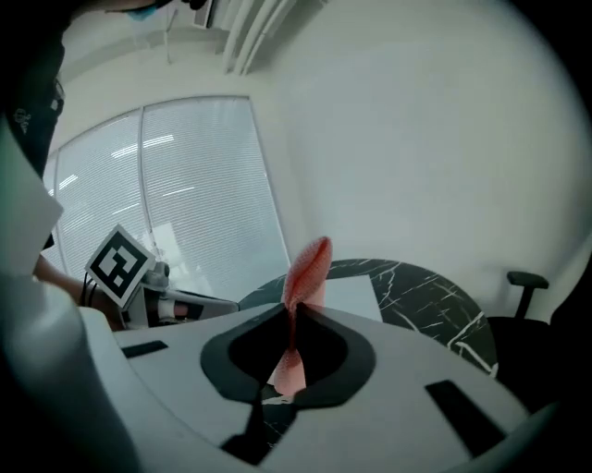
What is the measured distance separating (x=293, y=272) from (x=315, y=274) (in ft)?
0.056

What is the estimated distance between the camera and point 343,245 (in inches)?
44.67

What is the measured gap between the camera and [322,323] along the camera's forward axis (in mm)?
73

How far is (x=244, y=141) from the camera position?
1.140 m

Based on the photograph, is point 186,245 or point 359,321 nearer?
point 359,321

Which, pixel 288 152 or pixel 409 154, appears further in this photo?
pixel 288 152

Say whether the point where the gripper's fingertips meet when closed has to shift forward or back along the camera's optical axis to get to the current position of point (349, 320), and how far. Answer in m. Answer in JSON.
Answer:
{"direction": "back", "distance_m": 0.034}

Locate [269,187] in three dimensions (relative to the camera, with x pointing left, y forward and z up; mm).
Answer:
(257, 1297, 470)

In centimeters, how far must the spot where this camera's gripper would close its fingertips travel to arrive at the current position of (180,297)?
12.6

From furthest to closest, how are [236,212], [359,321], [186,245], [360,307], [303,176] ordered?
[303,176] → [236,212] → [186,245] → [360,307] → [359,321]

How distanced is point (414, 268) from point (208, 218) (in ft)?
4.359

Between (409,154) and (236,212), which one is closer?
(409,154)

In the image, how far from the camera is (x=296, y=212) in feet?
4.668

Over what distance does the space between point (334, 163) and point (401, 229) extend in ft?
2.133

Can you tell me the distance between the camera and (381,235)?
2.692 feet

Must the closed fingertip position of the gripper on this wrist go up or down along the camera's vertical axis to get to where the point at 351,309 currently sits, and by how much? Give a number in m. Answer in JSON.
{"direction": "down", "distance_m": 0.122}

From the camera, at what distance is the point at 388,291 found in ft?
1.252

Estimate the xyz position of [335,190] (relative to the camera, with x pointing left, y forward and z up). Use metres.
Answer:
(-0.301, 1.024, 0.345)

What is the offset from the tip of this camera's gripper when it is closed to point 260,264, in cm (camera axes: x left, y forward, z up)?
(32.5, 115.1, -21.9)

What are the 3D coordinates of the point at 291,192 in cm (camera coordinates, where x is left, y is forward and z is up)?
(4.4, 139.1, 44.0)

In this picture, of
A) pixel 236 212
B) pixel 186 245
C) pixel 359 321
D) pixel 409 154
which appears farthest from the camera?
pixel 236 212

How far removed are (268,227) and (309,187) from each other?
0.539 metres

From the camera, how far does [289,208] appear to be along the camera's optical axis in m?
1.386

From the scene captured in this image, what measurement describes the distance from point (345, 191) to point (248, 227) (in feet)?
2.808

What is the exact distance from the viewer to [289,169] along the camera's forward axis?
4.494 ft

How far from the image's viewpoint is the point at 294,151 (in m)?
1.236

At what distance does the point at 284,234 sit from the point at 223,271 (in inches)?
25.93
